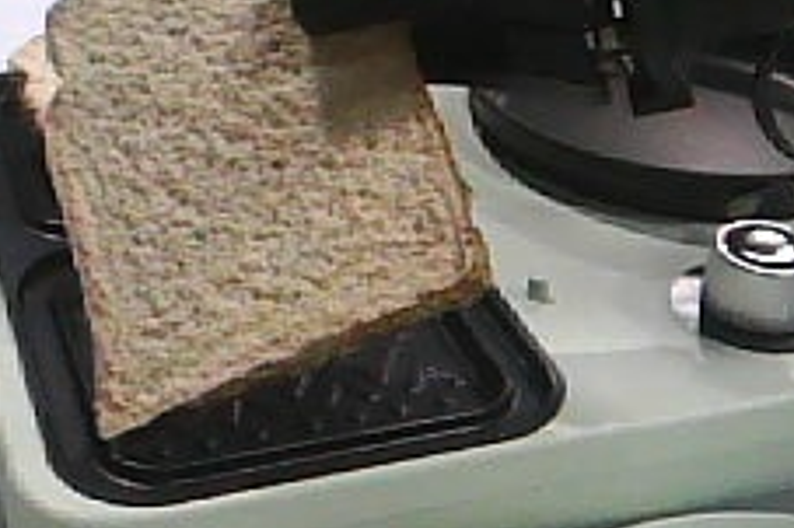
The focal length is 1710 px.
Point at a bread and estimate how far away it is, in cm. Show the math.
Position in the image: (260, 190)
Endpoints: (60, 202), (419, 72)
Size in pixels = sqrt((419 - 60)**2 + (202 - 72)**2) = 382 px
Physical size ~ 9.6 cm
Distance = focal length * physical size / size in pixels = 1710 * 9.6 / 382 = 43.0 cm
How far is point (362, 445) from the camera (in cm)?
42.7
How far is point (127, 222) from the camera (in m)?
0.428
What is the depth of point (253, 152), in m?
0.431
